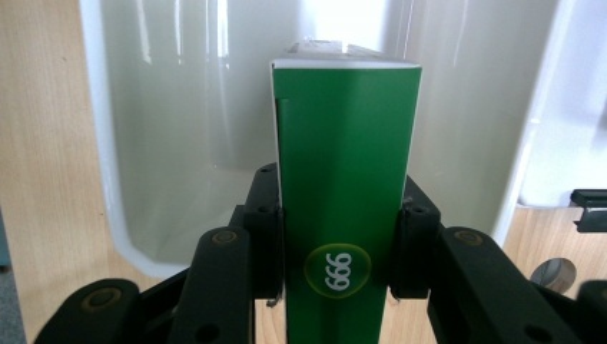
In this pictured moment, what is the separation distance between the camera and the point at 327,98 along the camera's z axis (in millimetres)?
65

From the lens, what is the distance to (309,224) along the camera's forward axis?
76 mm

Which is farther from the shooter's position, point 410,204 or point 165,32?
point 165,32

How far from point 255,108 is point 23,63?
0.168m

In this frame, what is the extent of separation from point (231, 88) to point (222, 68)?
0.051 feet

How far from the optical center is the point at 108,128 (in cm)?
11.8

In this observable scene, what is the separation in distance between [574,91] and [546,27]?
0.498 feet

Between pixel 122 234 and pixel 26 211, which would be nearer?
pixel 122 234

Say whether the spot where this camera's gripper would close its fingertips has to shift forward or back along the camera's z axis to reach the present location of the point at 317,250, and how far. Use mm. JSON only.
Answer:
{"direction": "back", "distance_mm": 34}

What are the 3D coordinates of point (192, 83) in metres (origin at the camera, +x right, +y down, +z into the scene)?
(-0.082, -0.065, 0.230)

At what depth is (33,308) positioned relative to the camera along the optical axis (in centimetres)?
28.2

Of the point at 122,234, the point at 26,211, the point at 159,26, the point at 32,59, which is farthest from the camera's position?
the point at 26,211

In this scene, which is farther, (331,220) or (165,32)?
(165,32)

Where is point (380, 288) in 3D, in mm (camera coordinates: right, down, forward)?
(21, 32, 84)

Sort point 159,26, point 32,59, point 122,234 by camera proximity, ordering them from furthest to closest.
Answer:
point 32,59
point 159,26
point 122,234

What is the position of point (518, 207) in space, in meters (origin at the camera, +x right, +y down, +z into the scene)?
(0.201, 0.033, 0.287)

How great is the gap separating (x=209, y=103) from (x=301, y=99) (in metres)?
0.191

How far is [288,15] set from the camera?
0.224 meters

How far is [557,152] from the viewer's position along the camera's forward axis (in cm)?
24.3

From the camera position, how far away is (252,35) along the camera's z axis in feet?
0.743

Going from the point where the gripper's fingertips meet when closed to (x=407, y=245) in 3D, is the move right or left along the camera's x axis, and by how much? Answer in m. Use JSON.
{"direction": "right", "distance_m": 0.017}

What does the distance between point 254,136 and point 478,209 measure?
165 mm

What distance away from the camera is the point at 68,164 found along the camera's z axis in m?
0.246

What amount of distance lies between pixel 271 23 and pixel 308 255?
0.642 ft

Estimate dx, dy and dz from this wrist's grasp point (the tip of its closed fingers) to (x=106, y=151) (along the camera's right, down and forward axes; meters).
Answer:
(-0.085, -0.014, 0.007)

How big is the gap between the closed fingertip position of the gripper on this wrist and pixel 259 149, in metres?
0.149

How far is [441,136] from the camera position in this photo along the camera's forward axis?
0.857ft
